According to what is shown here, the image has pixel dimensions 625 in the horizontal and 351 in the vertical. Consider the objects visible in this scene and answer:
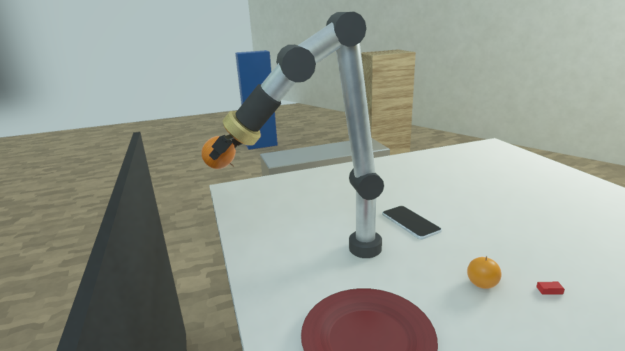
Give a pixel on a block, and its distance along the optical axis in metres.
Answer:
(550, 287), 0.748 metres

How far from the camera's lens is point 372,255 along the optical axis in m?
0.88

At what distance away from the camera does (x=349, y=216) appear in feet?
3.50

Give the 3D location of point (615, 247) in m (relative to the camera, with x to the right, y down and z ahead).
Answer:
(0.687, 0.164, 0.883)

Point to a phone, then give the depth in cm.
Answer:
(411, 222), 100.9 cm

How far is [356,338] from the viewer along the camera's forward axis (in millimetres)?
668

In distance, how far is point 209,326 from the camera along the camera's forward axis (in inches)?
60.41

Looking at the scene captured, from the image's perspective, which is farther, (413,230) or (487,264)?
(413,230)

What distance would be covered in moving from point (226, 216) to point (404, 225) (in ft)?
1.60

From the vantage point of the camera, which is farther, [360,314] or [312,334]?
[360,314]

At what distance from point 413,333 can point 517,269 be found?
313mm

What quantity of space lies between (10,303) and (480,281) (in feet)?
6.39

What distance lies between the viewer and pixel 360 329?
2.253 ft

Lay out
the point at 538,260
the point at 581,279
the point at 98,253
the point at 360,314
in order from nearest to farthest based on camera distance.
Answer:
1. the point at 98,253
2. the point at 360,314
3. the point at 581,279
4. the point at 538,260

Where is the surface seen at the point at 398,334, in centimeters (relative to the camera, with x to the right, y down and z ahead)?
(14.9, 27.5, 67.3)

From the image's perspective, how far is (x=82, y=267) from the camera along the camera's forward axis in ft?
6.36

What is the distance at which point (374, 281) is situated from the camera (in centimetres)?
81.1

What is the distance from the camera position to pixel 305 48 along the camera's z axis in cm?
67.0

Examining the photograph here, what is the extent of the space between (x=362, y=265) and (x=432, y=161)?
26.84 inches
